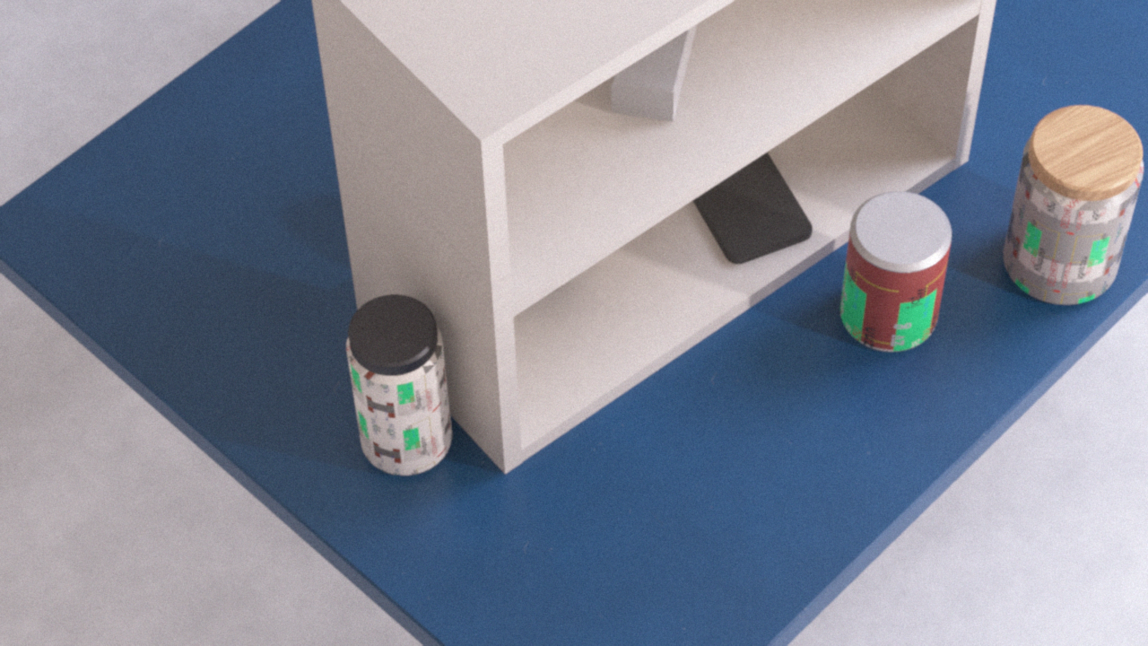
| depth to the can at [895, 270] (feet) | 6.1 |
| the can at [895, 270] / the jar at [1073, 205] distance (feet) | 0.5 |
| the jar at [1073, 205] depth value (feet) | 6.1 |
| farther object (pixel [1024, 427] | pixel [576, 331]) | pixel [1024, 427] |
